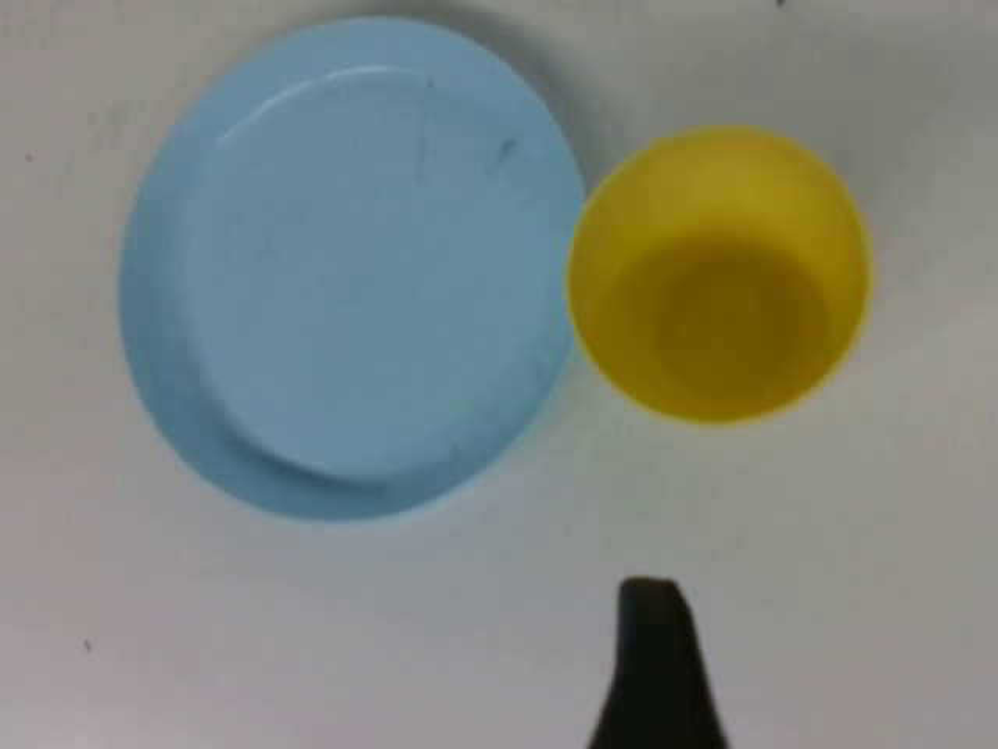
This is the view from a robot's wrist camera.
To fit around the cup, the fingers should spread 0.09 metres.
